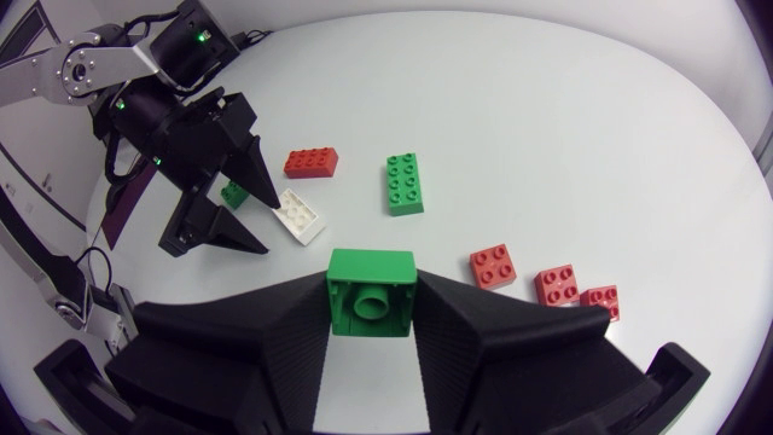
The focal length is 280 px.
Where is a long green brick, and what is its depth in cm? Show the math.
Position in the image: (406, 183)
Endpoints: (386, 187), (420, 182)
Apparent size = √((420 - 386)² + (187 - 182)²) = 34 px
Actual size ≈ 3.3 cm
Distance from the camera = focal length × actual size / apparent size = 280 × 3.3 / 34 = 27.2 cm
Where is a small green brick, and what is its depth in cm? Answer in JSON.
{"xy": [371, 268], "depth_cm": 9.7}
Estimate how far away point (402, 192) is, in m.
0.263
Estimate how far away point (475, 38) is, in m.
0.432
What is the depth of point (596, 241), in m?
0.198
